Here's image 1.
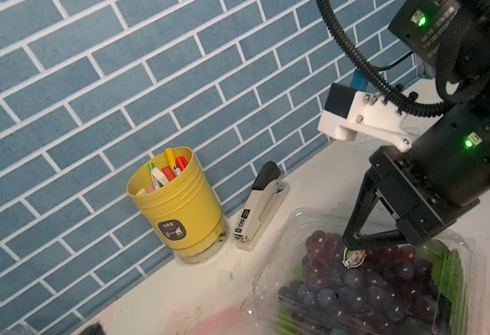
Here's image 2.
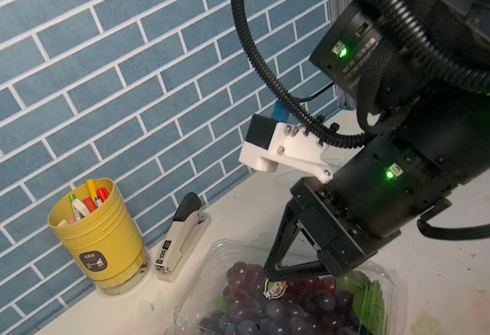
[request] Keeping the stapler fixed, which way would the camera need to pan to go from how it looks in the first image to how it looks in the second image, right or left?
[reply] right
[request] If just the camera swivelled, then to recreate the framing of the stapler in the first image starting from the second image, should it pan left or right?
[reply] left
